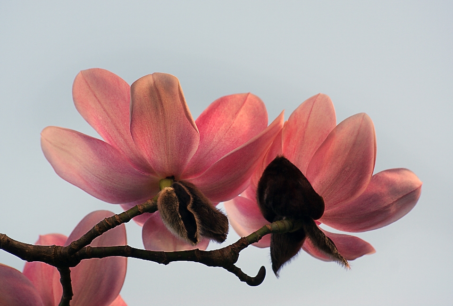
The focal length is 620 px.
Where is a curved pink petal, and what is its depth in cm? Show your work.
Location: (96, 167)
Endpoints: (41, 137), (151, 197)
Size in pixels = sqrt((151 - 41)^2 + (197 - 137)^2) = 125 px
True size: about 9.1 cm
Distance from the camera = focal length * true size / size in pixels = 620 * 9.1 / 125 = 45.1 cm
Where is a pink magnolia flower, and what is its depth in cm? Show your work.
Location: (158, 144)
Endpoints: (41, 140), (267, 148)
Size in pixels = sqrt((267 - 41)^2 + (148 - 140)^2) = 226 px
True size: about 16.2 cm
Distance from the camera = focal length * true size / size in pixels = 620 * 16.2 / 226 = 44.4 cm
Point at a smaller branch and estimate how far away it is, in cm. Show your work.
Location: (108, 226)
Endpoints: (59, 255), (155, 200)
Size in pixels = sqrt((155 - 59)^2 + (255 - 200)^2) = 111 px
True size: about 7.1 cm
Distance from the camera = focal length * true size / size in pixels = 620 * 7.1 / 111 = 39.7 cm
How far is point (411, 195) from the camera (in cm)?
43.9
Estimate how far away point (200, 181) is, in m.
0.45
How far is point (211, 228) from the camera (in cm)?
40.8
